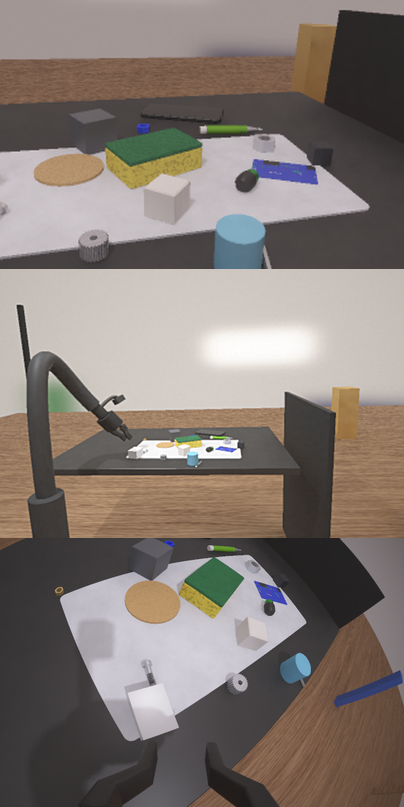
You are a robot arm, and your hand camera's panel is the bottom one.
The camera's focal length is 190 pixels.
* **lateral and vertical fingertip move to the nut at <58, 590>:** Left 0.193 m and up 0.155 m.
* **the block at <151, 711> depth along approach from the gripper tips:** 0.061 m.
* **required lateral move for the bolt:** Left.
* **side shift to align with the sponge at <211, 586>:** Right 0.043 m.
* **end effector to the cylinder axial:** 0.157 m.
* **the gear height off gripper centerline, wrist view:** Up 0.013 m.
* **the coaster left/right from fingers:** Left 0.046 m.
